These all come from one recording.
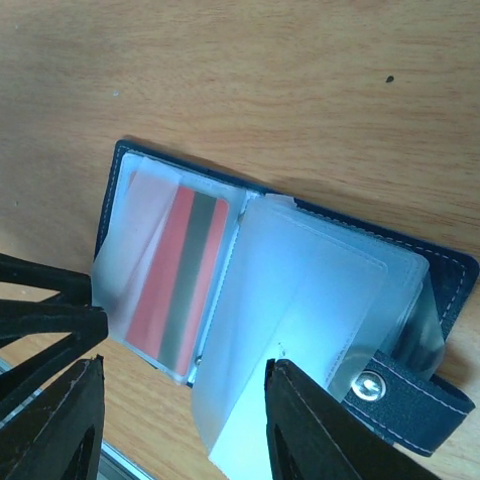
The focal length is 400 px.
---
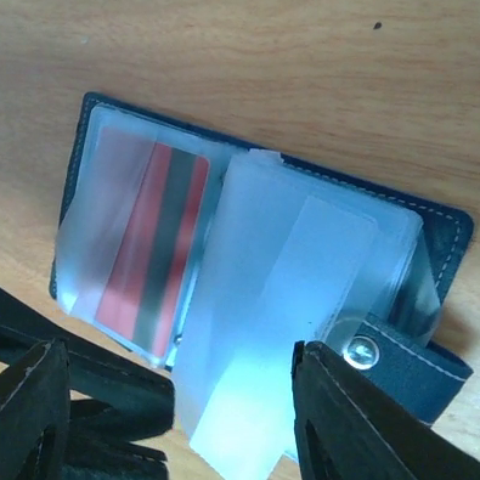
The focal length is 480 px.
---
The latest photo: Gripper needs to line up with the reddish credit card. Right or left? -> Left
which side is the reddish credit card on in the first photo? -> Left
